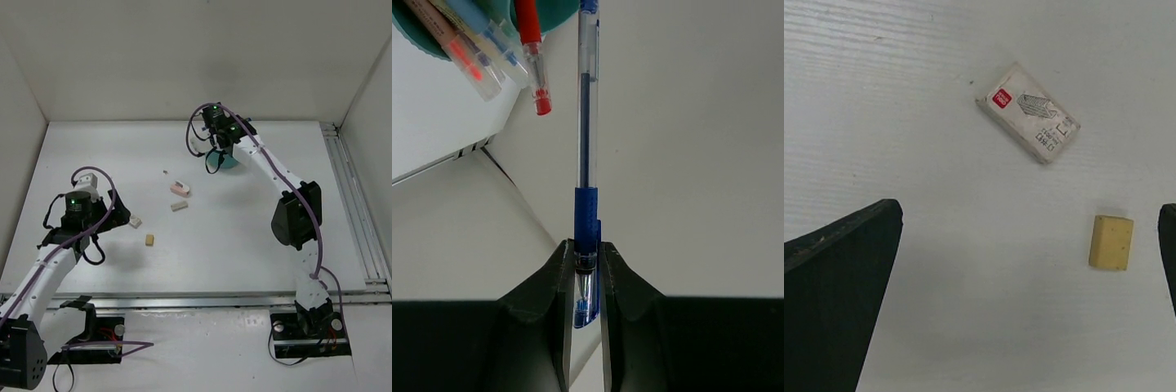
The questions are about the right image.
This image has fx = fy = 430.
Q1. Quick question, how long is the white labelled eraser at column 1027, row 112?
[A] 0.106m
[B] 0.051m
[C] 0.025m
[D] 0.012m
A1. [B] 0.051m

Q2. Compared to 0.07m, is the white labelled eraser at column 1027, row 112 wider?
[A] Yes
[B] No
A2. [B] No

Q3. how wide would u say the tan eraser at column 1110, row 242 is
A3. 0.025m.

